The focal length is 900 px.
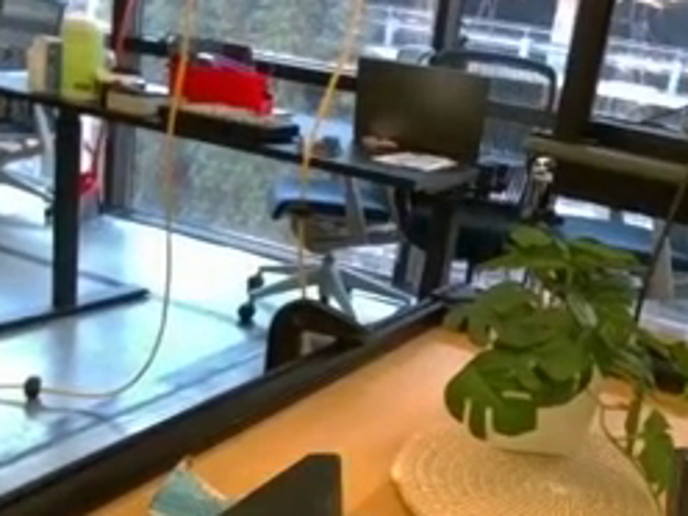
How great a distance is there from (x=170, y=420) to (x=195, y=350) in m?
2.526

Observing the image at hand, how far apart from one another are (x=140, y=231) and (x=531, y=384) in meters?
3.737

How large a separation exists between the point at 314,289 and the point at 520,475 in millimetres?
2928

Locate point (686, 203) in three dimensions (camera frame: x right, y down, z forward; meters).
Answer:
(0.414, -0.065, 1.066)

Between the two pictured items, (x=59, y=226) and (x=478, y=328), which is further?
(x=59, y=226)

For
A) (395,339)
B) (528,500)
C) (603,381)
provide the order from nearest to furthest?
1. (528,500)
2. (603,381)
3. (395,339)

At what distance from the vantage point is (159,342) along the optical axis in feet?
9.899

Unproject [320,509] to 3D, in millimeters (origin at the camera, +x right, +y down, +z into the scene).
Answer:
(-2, 25, 86)

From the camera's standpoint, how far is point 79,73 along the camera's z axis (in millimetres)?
2568

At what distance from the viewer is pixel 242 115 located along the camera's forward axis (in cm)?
235.1

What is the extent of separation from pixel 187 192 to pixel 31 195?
0.829 metres

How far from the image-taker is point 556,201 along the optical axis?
46.52 inches

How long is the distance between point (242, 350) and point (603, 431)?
2558mm

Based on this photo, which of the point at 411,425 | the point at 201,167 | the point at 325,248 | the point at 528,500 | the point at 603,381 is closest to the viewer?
the point at 528,500

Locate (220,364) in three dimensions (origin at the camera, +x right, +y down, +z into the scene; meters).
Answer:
(-0.395, 0.350, 2.924)

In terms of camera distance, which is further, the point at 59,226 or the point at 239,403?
the point at 59,226

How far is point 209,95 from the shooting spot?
2.472 meters

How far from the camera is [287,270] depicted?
12.005 ft

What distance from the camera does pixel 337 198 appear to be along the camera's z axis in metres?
3.104

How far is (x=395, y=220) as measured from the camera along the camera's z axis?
301.1 centimetres

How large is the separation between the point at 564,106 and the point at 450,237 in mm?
1366

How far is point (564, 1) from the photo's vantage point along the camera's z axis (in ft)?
10.349
